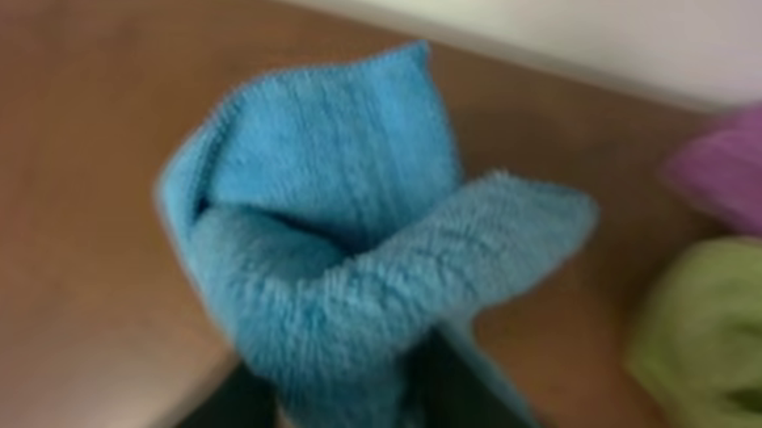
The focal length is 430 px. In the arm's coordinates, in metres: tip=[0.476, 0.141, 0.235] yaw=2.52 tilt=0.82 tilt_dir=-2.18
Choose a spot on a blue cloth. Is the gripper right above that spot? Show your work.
Blue cloth: at (318, 305)
Where the gripper would land: (344, 346)
Error right in the picture ~ -0.005 m
Error up in the picture ~ 0.007 m
Picture right, in the arm's axes = (cos(yaw), sin(yaw)) = (cos(2.52), sin(2.52)) = (-0.813, 0.582)
Picture up, in the arm's axes = (-sin(yaw), cos(yaw)) = (-0.582, -0.813)
Move = error right * picture right + error up * picture up = -0.005 * (-0.813, 0.582) + 0.007 * (-0.582, -0.813) = (0.000, -0.009) m
Goal = tip + move = (0.476, 0.141) + (0.000, -0.009) = (0.476, 0.132) m
Length of the move = sqrt(0.000**2 + (-0.009)**2) = 0.009 m
Lined up (within 0.02 m)? 0.009 < 0.02, so yes
